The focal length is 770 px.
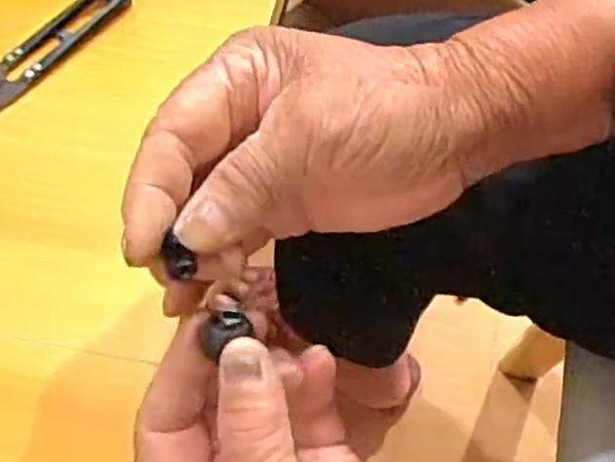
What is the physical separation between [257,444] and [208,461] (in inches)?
1.53

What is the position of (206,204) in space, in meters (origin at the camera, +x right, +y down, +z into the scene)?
(-0.031, -0.008, 0.239)

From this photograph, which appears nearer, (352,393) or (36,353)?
(36,353)

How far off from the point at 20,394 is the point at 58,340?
2.4cm

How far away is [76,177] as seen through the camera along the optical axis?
344mm

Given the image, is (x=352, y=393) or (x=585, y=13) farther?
(x=352, y=393)

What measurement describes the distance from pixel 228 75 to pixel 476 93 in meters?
0.082

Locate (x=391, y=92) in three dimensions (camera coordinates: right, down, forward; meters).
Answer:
(0.026, -0.043, 0.240)

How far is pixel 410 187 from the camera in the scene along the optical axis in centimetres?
26.2

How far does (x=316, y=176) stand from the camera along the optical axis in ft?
0.790

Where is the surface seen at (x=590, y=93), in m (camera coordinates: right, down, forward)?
(0.097, -0.047, 0.260)

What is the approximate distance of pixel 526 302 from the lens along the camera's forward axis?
40.2 centimetres

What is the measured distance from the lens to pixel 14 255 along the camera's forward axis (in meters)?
0.328

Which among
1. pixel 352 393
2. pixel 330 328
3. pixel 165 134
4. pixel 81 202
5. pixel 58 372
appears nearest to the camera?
pixel 165 134

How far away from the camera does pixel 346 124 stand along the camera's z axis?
0.766 feet

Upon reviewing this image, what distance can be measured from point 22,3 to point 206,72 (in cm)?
19.5

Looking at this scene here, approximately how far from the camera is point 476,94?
25.4 centimetres

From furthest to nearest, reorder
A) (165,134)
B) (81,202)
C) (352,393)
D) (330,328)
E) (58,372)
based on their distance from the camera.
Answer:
(352,393)
(330,328)
(81,202)
(58,372)
(165,134)

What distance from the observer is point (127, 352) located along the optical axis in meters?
0.306

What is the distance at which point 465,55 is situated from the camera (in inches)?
10.04

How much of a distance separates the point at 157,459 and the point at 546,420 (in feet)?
1.919

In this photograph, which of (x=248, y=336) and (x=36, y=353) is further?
(x=36, y=353)

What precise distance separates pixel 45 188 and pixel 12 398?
0.094 metres
